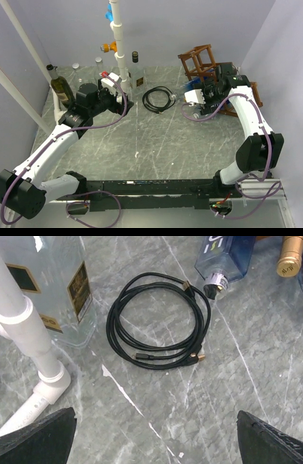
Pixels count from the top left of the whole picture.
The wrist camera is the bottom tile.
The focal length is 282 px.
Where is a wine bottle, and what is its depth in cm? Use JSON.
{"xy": [290, 251], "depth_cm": 34.8}
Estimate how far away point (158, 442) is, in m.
0.39
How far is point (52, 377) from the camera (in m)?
0.36
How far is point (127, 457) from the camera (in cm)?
38.0
